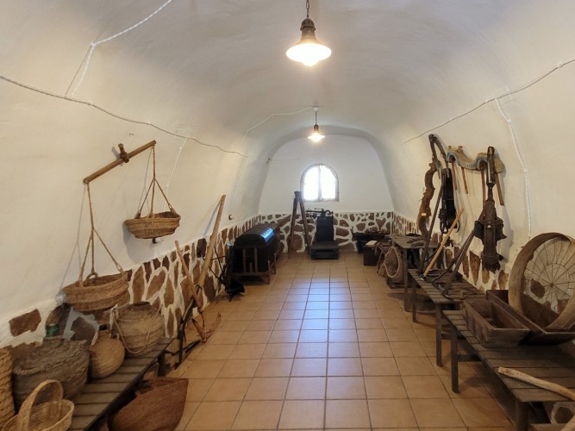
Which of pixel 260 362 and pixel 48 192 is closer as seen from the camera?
pixel 48 192

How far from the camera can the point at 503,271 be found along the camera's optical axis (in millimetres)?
2831

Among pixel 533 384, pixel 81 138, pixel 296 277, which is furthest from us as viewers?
pixel 296 277

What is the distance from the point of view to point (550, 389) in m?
1.75

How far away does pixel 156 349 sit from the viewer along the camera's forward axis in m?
2.84

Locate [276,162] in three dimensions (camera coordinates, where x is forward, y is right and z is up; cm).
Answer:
(807, -19, 117)

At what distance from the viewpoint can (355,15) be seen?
6.88 ft

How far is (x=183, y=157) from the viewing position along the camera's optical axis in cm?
356

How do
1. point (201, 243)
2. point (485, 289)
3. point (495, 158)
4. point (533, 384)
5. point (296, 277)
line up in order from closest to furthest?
point (533, 384)
point (495, 158)
point (485, 289)
point (201, 243)
point (296, 277)

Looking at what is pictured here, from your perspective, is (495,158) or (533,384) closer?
(533,384)

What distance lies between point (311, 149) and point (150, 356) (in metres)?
5.89

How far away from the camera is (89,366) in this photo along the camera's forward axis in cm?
239

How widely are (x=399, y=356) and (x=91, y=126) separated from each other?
2979 millimetres

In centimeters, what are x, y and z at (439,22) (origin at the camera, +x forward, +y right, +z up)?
(200, 88, 112)

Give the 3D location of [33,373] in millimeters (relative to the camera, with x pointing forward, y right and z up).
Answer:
(2003, -1171, -726)

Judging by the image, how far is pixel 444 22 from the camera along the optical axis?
198 centimetres

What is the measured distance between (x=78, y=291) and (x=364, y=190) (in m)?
6.42

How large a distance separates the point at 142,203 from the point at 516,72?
9.12ft

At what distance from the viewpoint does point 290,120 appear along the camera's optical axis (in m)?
5.47

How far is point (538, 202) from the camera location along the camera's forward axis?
2262 mm

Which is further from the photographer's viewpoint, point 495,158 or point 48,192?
point 495,158

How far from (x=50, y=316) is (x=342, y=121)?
4.63 meters

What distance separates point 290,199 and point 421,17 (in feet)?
20.6
